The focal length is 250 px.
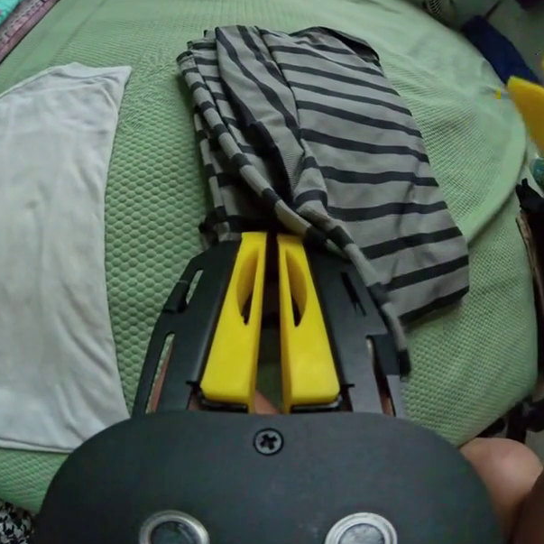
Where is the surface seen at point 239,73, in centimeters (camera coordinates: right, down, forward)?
(-3.4, -20.4, 21.0)

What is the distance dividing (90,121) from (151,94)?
0.241ft

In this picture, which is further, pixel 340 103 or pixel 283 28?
pixel 283 28

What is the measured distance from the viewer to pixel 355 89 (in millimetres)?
264

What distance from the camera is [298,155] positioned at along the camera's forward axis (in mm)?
195

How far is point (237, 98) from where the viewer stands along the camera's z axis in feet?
0.65

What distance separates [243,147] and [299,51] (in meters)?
0.20

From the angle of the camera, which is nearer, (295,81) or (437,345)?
(295,81)

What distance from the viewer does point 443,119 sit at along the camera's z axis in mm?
360

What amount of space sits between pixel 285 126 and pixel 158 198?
0.13 m

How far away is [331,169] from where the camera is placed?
0.728 feet

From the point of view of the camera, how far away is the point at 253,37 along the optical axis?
242 millimetres

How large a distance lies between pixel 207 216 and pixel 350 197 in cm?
13.9

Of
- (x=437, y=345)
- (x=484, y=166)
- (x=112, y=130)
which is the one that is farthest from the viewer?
(x=484, y=166)

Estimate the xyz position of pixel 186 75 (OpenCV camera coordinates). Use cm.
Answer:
(-9.1, -20.4, 20.6)

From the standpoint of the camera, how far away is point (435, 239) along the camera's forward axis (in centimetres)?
27.1

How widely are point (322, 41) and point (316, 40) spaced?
1.0cm

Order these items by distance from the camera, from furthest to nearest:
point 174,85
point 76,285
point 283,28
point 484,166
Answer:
1. point 484,166
2. point 283,28
3. point 174,85
4. point 76,285

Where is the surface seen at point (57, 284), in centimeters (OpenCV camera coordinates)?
(-17.3, 1.4, 16.1)

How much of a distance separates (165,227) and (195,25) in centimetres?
35.3

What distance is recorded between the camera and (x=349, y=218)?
234mm

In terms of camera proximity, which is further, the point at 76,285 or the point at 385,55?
the point at 385,55

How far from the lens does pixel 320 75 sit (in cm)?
25.0
